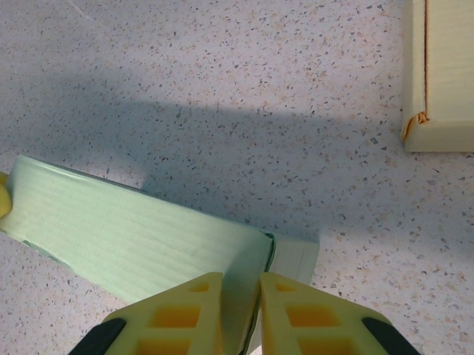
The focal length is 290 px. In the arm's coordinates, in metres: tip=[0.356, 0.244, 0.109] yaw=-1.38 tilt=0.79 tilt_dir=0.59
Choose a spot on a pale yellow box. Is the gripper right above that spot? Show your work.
Pale yellow box: at (438, 73)
Going straight down, the gripper lands at: (242, 288)
Offset right in the picture ≈ 0.081 m
Offset up in the picture ≈ 0.093 m
Picture right, in the arm's axes = (cos(yaw), sin(yaw)) = (cos(-1.38), sin(-1.38)) = (0.190, -0.982)
Picture up, in the arm's axes = (-sin(yaw), cos(yaw)) = (0.982, 0.190)
Move = offset right · picture right + offset up · picture up = 0.081 · (0.190, -0.982) + 0.093 · (0.982, 0.190) = (0.107, -0.062) m
New position = tip + move = (0.356, 0.244) + (0.107, -0.062) = (0.463, 0.182) m
Distance to move = √(0.107² + (-0.062)²) = 0.124 m
Lined up (within 0.02 m)? 0.124 ≥ 0.02, so no
